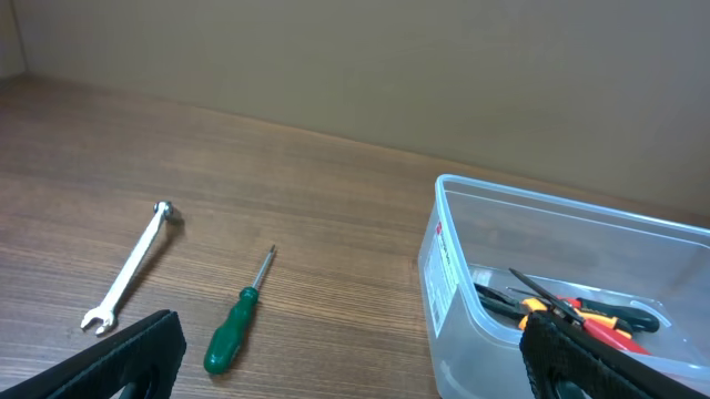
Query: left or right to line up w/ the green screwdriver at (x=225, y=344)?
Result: The answer is left.
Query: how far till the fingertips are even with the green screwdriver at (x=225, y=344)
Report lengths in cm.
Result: That'd be 10.6 cm.
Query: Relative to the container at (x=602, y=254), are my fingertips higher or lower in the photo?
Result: In the photo, the fingertips appear lower than the container at (x=602, y=254).
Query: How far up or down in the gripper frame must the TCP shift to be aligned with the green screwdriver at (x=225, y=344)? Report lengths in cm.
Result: Shift 12.4 cm down.
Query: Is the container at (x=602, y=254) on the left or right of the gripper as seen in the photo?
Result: Looks like right.
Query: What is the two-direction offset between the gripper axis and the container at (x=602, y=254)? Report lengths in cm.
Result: Shift 26.1 cm right and 14.5 cm down.
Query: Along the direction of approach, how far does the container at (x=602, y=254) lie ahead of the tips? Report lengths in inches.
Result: The container at (x=602, y=254): 9.6 in.
